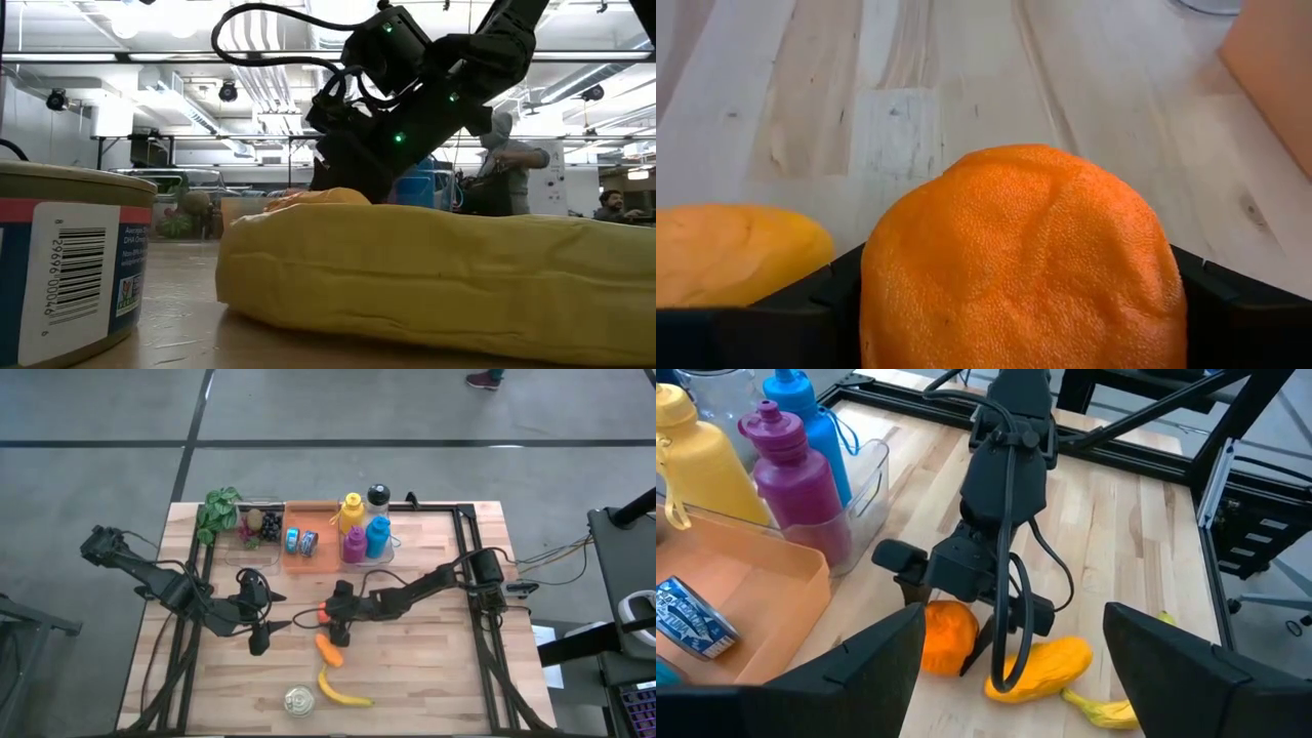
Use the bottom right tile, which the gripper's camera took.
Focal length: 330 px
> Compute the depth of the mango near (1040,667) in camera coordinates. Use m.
0.328 m.
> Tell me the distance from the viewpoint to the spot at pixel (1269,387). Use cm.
48.4 cm.
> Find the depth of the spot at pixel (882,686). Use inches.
2.8 in.
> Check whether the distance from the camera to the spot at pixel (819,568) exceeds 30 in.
No.
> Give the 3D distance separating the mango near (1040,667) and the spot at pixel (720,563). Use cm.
40.8 cm.
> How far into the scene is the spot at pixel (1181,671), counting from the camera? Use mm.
71 mm.
